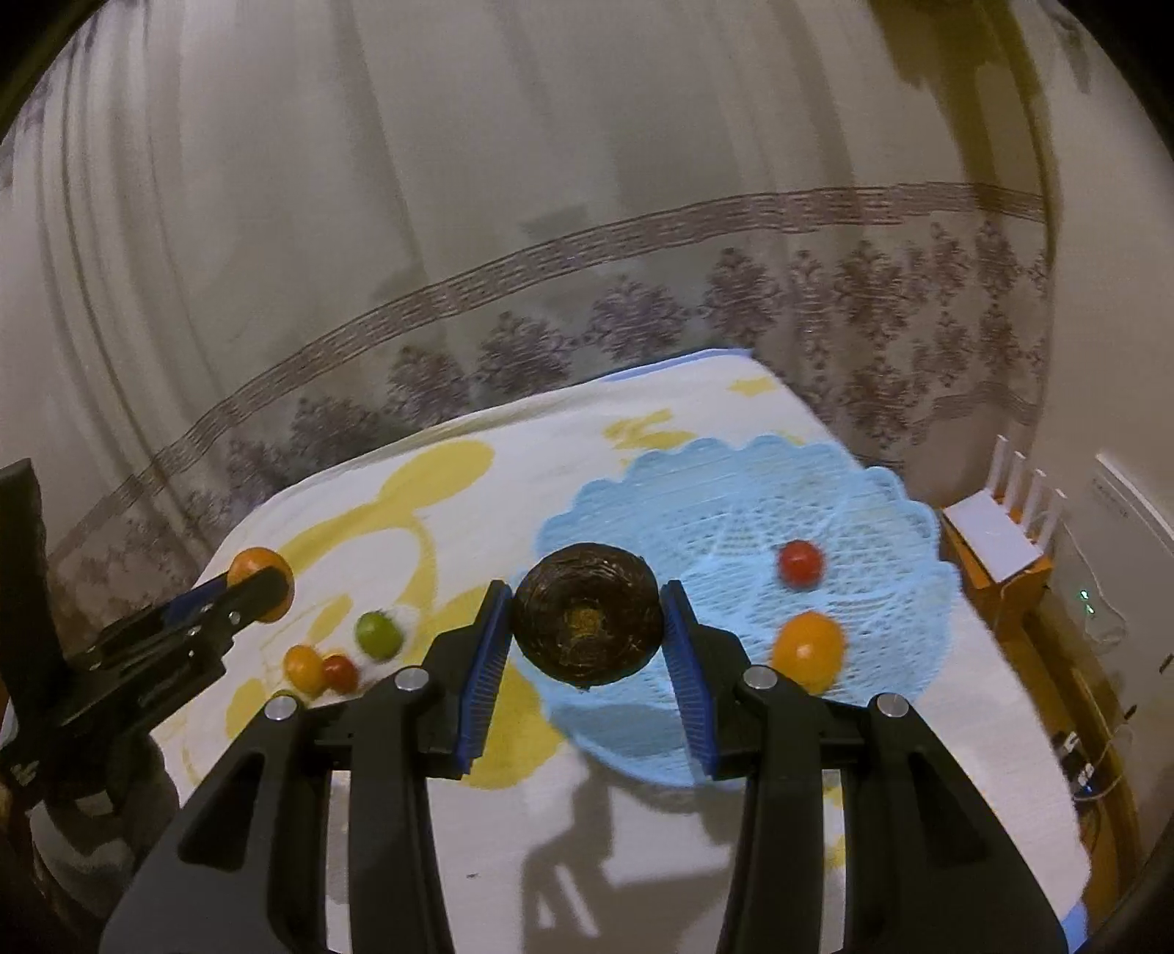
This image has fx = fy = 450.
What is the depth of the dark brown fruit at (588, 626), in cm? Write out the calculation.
True span ≈ 3.8 cm
Endpoints: (572, 544), (600, 685)
Apparent span = sqrt((600 - 572)^2 + (685 - 544)^2) = 144 px
Distance = focal length * true span / apparent span = 450 * 3.8 / 144 = 11.9 cm
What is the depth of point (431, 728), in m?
0.067
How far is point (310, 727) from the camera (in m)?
0.064
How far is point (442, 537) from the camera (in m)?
0.392
